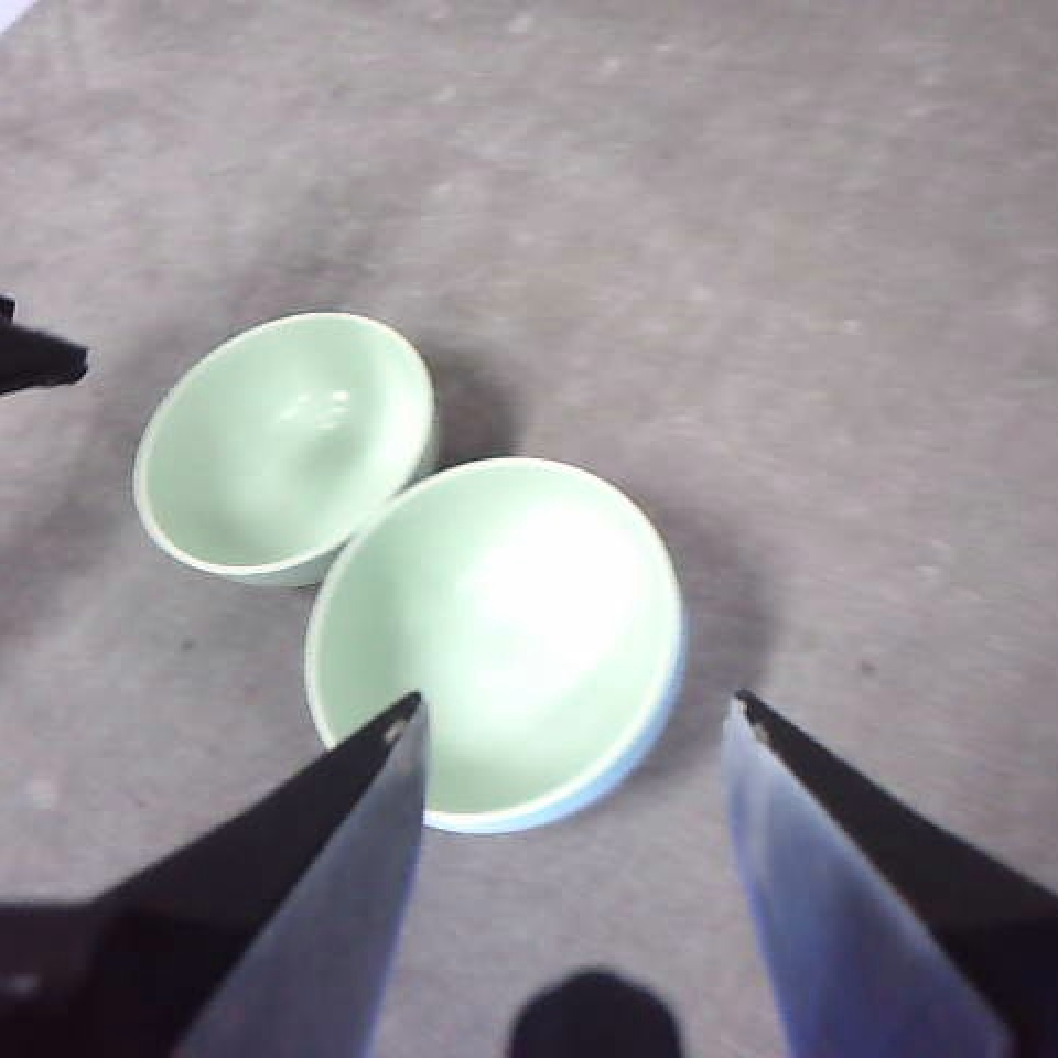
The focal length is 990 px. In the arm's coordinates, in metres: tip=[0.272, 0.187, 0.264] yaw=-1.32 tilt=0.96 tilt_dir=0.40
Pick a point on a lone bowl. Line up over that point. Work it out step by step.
Lone bowl: at (287, 441)
Going straight down, the gripper lands at: (714, 997)
Offset right in the picture ≈ -0.195 m
Offset up in the picture ≈ 0.253 m
Picture right, in the arm's axes = (cos(yaw), sin(yaw)) = (cos(-1.32), sin(-1.32)) = (0.248, -0.969)
Picture up, in the arm's axes = (-sin(yaw), cos(yaw)) = (0.969, 0.248)
Move = offset right * picture right + offset up * picture up = -0.195 * (0.248, -0.969) + 0.253 * (0.969, 0.248) = (0.197, 0.252) m
Goal = tip + move = (0.272, 0.187) + (0.197, 0.252) = (0.469, 0.439) m
Length of the move = sqrt(0.197^2 + 0.252^2) = 0.320 m
Lined up before the move (within 0.02 m)? 0.320 >= 0.02, so no
